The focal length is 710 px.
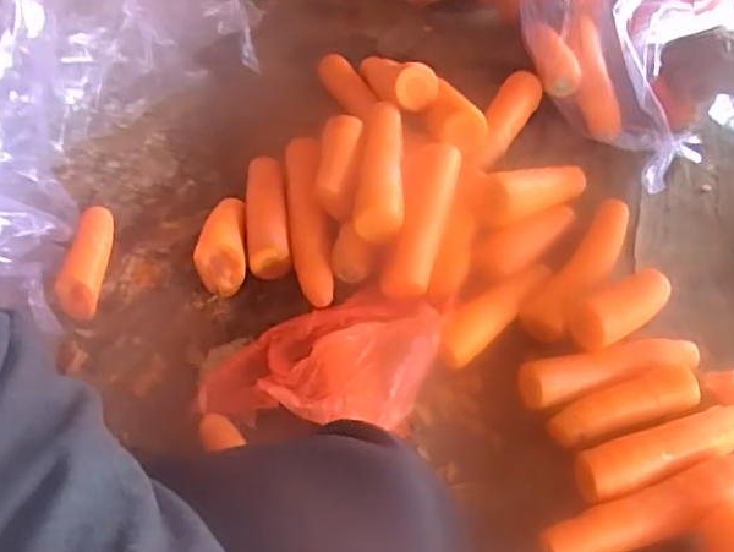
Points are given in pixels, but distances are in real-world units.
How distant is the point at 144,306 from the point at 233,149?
0.241m

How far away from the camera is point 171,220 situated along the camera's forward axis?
71.5 cm

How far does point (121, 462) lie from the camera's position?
12.85 inches

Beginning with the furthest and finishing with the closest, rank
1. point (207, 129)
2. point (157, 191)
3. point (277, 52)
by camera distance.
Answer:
1. point (277, 52)
2. point (207, 129)
3. point (157, 191)

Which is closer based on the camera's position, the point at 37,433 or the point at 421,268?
the point at 37,433

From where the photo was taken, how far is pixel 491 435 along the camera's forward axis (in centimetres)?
55.2

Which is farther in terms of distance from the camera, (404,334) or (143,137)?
(143,137)

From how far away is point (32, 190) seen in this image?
2.296 ft

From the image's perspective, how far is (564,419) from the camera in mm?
542

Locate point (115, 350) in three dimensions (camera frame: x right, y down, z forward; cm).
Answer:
(-21.1, 6.3, 60.8)

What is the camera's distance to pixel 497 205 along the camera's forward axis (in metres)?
0.651

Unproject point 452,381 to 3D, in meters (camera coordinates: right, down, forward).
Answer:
(0.070, 0.087, 0.582)

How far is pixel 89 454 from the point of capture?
30.9 cm

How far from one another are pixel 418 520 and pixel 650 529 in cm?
18.0

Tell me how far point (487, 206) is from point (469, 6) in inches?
18.93

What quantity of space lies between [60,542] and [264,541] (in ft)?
0.513

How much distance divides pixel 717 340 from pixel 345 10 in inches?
27.78

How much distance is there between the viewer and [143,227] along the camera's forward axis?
0.708 metres

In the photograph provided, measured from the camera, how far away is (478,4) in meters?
0.998

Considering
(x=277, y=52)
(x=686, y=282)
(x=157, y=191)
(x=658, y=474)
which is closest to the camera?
(x=658, y=474)

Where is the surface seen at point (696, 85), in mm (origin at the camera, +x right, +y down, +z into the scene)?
(366, -212, 779)

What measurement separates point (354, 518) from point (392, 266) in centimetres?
26.2
